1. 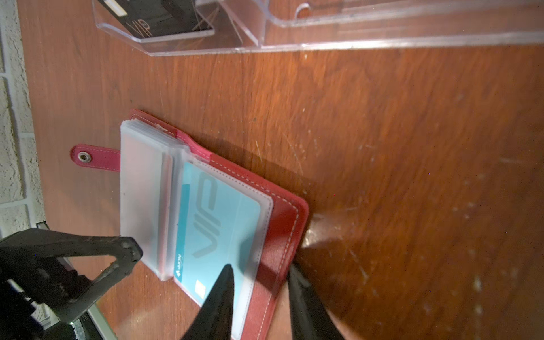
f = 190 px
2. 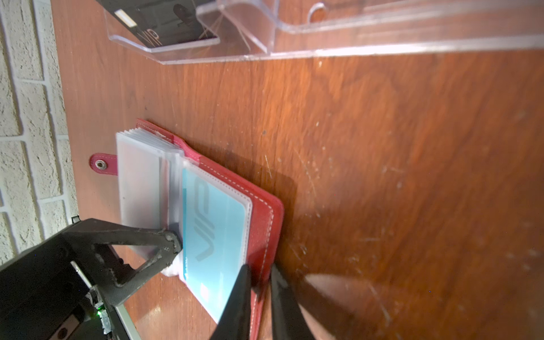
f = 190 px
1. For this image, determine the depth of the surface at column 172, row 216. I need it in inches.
5.2 inches
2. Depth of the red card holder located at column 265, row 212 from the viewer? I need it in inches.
3.3 inches
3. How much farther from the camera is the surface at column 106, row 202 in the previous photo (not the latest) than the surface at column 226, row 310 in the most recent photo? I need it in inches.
6.1 inches
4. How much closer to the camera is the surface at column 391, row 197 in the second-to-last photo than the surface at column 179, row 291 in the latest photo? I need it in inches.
3.9 inches
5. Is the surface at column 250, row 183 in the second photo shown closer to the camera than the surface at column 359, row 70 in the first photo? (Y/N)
N
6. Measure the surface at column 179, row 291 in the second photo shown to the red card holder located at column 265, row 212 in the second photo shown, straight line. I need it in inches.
5.6 inches
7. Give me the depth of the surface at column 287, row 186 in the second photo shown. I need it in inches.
3.4 inches
